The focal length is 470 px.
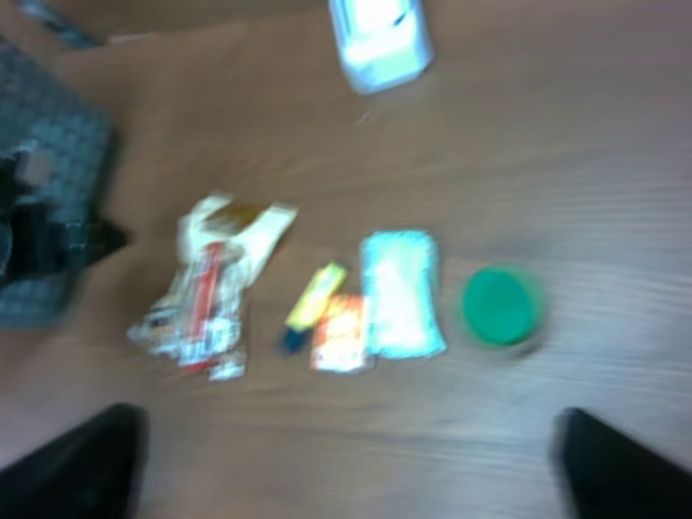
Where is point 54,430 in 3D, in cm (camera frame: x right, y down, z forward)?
(-41.7, 24.4, 67.0)

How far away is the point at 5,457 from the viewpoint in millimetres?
698

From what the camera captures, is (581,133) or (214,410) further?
(214,410)

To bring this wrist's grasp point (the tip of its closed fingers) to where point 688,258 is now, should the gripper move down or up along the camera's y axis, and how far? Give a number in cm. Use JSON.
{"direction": "up", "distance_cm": 3.5}

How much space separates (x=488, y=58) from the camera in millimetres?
539

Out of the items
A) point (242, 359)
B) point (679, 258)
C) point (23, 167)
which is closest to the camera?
point (679, 258)

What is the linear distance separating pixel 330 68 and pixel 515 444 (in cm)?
51.2

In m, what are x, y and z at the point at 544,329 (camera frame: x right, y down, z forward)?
(0.186, 0.065, 0.433)

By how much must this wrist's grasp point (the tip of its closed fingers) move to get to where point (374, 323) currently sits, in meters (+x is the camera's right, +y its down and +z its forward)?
(0.028, 0.032, 0.389)

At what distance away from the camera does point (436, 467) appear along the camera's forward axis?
440 millimetres

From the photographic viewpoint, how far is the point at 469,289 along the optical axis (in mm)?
392

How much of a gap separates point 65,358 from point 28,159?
356mm

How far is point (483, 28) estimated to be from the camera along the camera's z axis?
553 millimetres

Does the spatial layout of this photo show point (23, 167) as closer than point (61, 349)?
Yes

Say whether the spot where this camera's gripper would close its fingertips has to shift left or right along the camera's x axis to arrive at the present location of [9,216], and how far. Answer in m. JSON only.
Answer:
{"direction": "left", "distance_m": 0.311}

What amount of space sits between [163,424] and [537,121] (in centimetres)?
56.9

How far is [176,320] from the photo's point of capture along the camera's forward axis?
594mm

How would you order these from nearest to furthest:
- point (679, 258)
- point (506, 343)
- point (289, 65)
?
point (506, 343), point (679, 258), point (289, 65)

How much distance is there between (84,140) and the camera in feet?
2.287

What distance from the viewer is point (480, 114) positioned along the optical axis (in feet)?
1.715

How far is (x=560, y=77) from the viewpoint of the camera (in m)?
0.495

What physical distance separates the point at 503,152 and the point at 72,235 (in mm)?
452

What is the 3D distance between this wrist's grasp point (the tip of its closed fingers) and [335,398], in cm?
42.4

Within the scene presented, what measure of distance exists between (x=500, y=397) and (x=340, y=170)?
0.320 m

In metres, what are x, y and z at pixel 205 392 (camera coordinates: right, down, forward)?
(-0.172, 0.164, 0.577)

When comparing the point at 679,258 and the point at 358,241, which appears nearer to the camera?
the point at 679,258

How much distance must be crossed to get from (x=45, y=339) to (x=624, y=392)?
0.785 m
